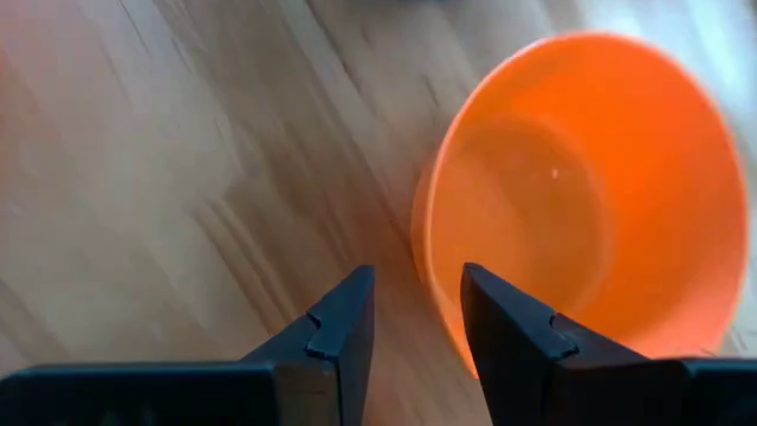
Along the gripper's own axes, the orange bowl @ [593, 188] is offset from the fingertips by 7.7 cm to the right, 0.9 cm up and 6.2 cm forward.
